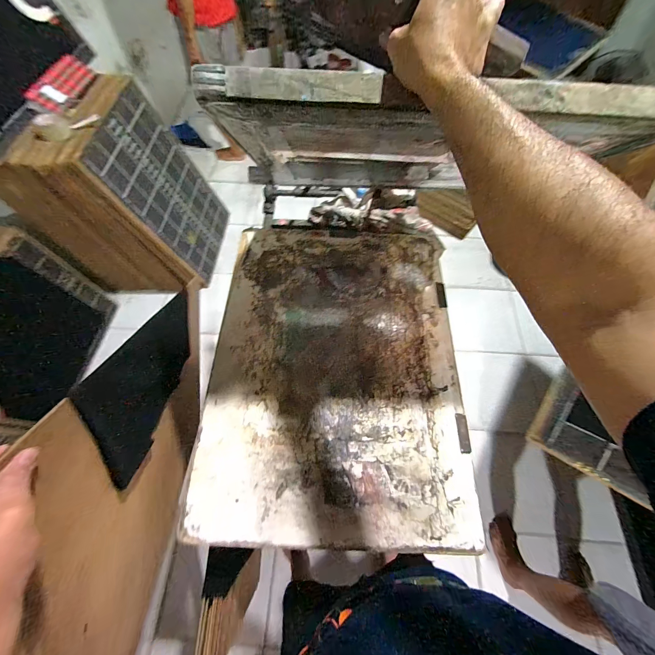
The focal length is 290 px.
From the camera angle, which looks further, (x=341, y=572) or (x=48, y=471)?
(x=341, y=572)

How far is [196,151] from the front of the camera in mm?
2113

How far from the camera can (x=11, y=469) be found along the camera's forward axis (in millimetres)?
245

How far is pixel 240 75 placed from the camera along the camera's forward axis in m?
0.300

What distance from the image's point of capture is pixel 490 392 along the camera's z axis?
1.338 meters

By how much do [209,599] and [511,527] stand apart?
1191 millimetres

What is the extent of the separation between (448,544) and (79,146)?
5.351 feet

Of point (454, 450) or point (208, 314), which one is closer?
point (454, 450)

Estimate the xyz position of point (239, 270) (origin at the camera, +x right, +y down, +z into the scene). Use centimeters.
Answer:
(-25.6, -16.6, 83.2)

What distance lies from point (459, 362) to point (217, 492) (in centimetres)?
125.9

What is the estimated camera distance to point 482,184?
24.2 centimetres

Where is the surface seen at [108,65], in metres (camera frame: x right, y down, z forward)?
(-1.317, -1.577, 1.725)

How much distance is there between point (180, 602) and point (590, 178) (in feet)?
5.560

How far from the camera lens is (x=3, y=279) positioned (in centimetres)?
115.7

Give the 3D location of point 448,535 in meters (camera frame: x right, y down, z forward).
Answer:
(0.239, 0.409, 0.565)

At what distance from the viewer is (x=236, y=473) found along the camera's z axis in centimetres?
60.4

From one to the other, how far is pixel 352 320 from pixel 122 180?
118.9 cm

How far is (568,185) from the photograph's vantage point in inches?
7.38

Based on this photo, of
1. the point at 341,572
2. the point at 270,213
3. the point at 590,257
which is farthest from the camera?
the point at 341,572

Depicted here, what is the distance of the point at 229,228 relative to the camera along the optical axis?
1943 mm

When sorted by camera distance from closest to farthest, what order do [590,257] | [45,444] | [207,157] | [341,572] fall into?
[590,257], [45,444], [341,572], [207,157]

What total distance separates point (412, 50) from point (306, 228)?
0.666 m

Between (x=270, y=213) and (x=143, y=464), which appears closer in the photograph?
(x=143, y=464)
